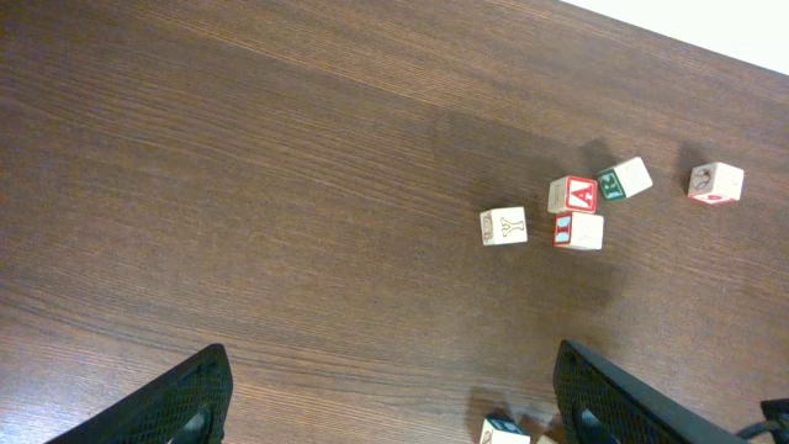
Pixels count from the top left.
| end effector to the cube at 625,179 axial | 10.9in |
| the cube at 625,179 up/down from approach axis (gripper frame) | down 2.1in |
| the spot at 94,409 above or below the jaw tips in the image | below |
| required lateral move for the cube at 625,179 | right |
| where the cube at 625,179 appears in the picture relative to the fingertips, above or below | above |
